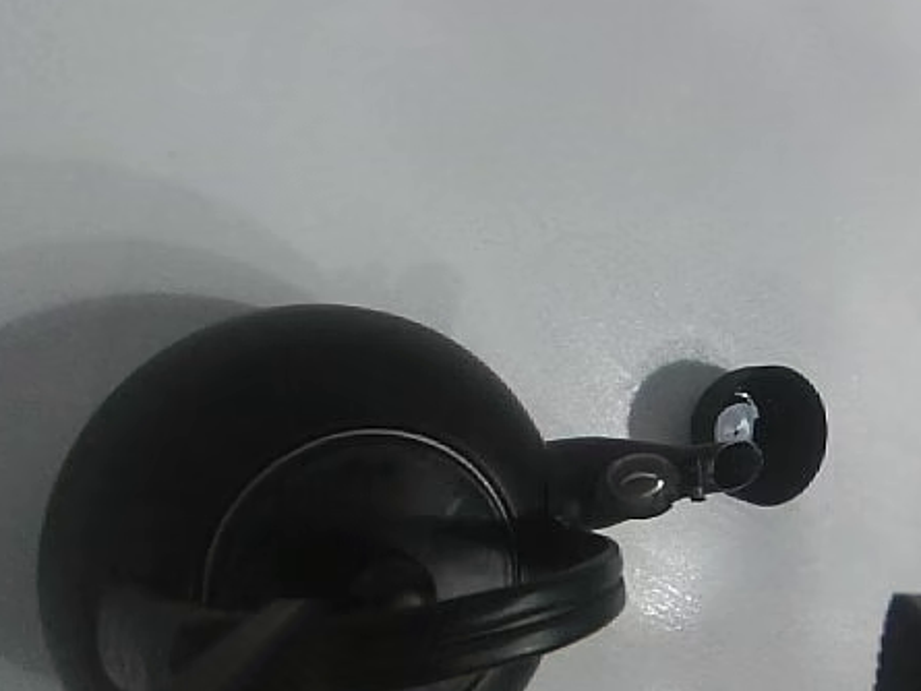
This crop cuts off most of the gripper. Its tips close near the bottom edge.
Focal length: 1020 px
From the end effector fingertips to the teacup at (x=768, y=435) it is 0.249 m.
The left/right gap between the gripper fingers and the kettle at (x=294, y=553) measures 0.063 m left.
